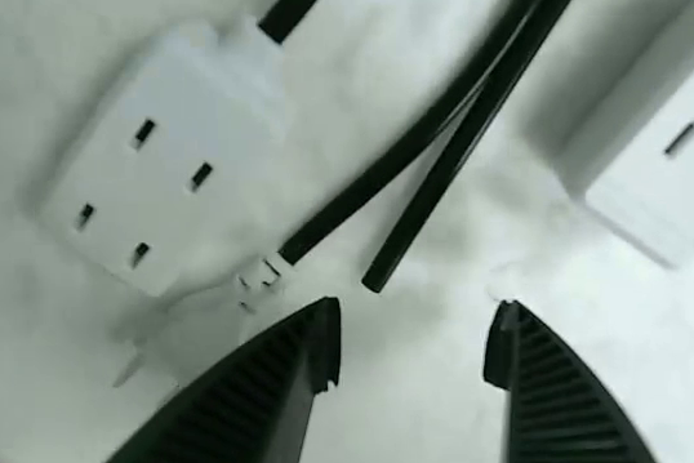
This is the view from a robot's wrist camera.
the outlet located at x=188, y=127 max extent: 0.057 metres
